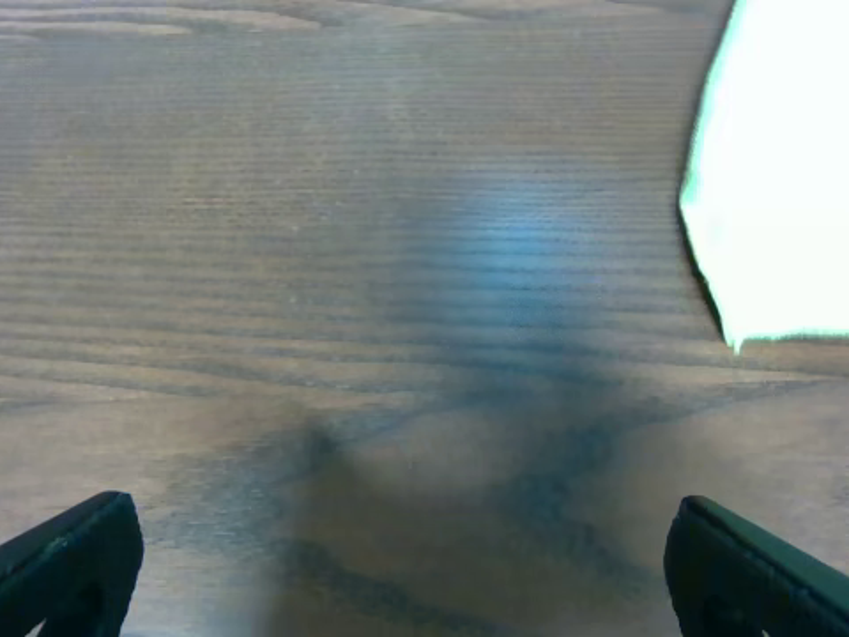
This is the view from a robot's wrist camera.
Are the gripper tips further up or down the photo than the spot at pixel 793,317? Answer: down
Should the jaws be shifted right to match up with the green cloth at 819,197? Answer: yes
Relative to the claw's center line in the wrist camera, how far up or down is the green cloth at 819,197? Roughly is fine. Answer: 2 cm up
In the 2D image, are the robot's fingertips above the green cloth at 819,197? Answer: no
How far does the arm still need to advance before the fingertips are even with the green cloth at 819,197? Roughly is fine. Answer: 14 cm
